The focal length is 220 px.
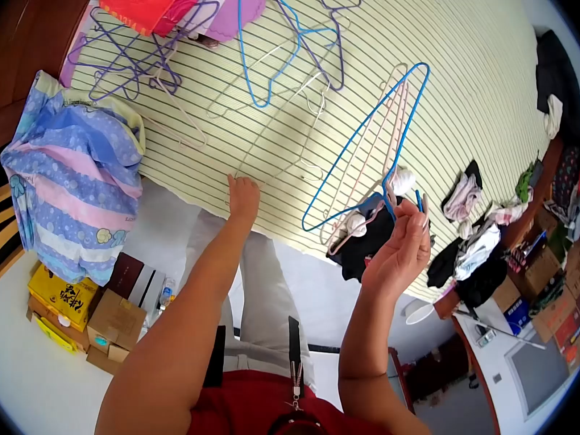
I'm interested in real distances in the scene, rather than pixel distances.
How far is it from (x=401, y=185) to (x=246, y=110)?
1.557 ft

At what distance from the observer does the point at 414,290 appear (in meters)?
1.018

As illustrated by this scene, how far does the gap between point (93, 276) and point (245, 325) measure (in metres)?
0.629

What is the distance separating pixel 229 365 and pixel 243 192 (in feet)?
1.280

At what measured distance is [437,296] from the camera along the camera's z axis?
1122 mm

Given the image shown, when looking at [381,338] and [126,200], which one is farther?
[126,200]

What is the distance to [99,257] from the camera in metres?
0.575

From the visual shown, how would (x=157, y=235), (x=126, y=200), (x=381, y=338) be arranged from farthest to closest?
(x=157, y=235) → (x=126, y=200) → (x=381, y=338)

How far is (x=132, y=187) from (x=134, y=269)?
790 mm

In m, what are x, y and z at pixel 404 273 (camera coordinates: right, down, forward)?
(0.133, 0.066, 0.230)

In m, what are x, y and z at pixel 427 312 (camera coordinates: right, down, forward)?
(1.475, 1.030, 1.894)

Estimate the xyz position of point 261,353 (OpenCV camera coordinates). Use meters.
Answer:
(-0.060, 0.306, 0.428)

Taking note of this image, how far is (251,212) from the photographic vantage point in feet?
1.682

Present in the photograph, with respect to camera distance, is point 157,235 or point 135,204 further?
point 157,235

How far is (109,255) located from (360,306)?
32.72 inches

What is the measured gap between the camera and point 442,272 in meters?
0.931

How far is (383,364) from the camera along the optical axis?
0.298m

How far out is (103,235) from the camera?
53.0 centimetres

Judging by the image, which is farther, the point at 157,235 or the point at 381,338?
the point at 157,235

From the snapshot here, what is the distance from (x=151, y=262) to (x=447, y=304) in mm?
1876

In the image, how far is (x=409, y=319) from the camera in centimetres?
166.3

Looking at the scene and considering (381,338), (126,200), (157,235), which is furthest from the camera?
(157,235)

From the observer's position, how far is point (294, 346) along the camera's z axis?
38.2 centimetres
